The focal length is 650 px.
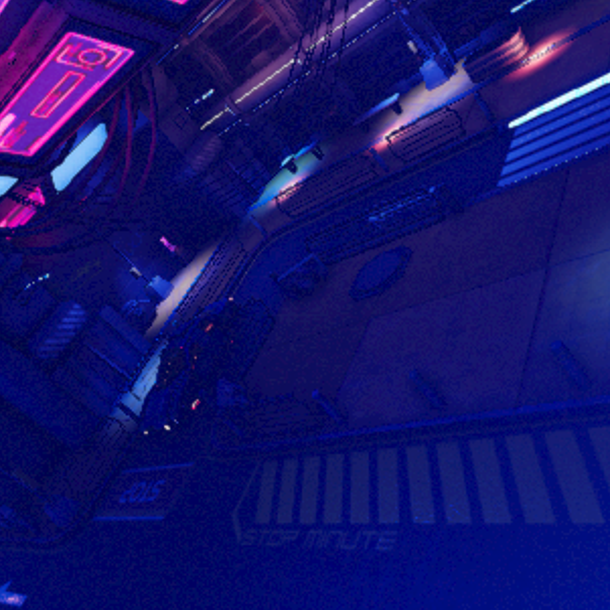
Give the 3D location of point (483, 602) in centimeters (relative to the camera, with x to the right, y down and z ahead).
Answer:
(267, 449, 964)

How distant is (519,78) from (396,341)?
12144mm

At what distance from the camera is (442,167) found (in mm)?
22124

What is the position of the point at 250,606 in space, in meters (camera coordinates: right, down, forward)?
(-1.11, 6.09, 12.77)

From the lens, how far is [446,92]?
26649 millimetres

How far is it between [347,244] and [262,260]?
5725mm

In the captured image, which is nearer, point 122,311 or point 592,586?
point 592,586

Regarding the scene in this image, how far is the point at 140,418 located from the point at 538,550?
14.1 m

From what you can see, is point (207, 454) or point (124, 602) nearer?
point (124, 602)

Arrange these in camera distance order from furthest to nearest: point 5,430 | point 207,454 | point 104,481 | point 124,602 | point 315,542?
point 5,430
point 104,481
point 207,454
point 124,602
point 315,542

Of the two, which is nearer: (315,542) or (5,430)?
(315,542)

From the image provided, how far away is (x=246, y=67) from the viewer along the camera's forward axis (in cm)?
3272

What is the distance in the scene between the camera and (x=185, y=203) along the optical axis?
34021 millimetres

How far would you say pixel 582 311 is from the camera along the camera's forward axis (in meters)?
12.5

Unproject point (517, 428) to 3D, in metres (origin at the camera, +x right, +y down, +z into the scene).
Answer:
(3.81, 2.25, 11.69)

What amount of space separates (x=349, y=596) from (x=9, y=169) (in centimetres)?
1011

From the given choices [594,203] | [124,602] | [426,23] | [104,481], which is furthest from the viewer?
[426,23]

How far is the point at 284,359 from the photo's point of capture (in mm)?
19094

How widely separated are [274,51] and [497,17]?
10327 mm

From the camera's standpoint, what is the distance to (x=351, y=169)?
27.6 metres

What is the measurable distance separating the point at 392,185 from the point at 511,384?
42.6 feet

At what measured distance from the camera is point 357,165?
90.1 feet

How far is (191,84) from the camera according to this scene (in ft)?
115
